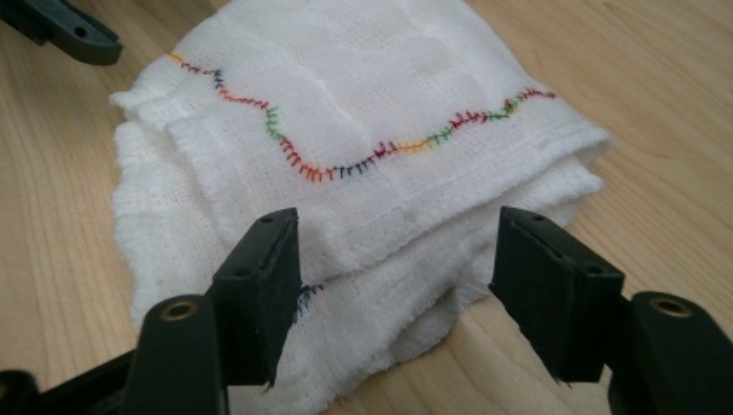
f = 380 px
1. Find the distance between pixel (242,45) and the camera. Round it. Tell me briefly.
Roughly 12 cm from the viewpoint.
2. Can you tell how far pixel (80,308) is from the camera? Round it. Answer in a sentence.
Pixel (80,308) sits about 12 cm away.
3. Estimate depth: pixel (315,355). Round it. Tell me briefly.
10 cm, roughly.
